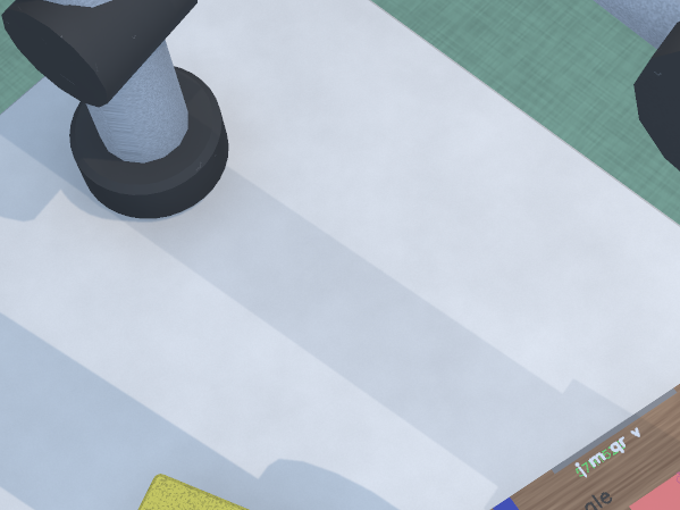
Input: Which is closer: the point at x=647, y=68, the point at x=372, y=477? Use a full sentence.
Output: Measured from the camera, the closer of the point at x=647, y=68 and the point at x=372, y=477 is the point at x=647, y=68.
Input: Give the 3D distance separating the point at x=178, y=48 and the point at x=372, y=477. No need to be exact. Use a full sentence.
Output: A straight line from the point at x=178, y=48 to the point at x=372, y=477 would be 285 millimeters long.
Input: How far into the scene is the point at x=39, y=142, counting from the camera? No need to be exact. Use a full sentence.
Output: The point at x=39, y=142 has a depth from the camera of 835 millimeters.
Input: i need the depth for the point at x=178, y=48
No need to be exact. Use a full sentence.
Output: The distance from the camera to the point at x=178, y=48 is 856 millimeters.
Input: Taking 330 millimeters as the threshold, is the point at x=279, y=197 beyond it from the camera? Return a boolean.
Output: true
